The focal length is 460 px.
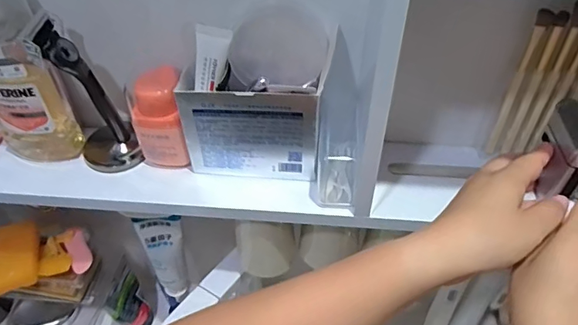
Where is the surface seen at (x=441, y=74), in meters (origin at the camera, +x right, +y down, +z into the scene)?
(0.136, -0.080, 0.417)

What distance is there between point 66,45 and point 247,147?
0.578 ft

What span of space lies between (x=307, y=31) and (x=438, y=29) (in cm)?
11.2

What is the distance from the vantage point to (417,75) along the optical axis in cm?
42.0

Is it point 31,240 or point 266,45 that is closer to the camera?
point 266,45

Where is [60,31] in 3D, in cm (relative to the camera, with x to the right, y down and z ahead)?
(-20.2, -11.6, 39.5)

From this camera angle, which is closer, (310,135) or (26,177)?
(310,135)

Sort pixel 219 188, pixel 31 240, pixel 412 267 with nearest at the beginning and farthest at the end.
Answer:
1. pixel 412 267
2. pixel 219 188
3. pixel 31 240

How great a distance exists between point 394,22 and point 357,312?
18.1cm

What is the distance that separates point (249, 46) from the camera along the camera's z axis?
39.6 cm

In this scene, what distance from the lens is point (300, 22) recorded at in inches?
15.22

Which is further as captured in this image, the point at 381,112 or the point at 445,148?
the point at 445,148

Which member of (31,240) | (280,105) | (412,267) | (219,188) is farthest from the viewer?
(31,240)

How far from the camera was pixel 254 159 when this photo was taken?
16.49 inches

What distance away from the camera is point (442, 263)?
0.304 metres

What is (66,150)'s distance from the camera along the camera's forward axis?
456 millimetres

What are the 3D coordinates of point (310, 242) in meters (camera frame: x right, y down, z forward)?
(0.021, 0.084, 0.482)

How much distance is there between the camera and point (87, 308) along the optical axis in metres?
0.706

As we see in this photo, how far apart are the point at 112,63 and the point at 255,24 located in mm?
145

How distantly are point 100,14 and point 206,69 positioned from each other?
0.116m

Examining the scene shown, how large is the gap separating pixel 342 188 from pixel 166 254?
0.231 m

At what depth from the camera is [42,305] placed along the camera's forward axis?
0.712 m

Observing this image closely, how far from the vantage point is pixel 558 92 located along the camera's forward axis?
1.292ft
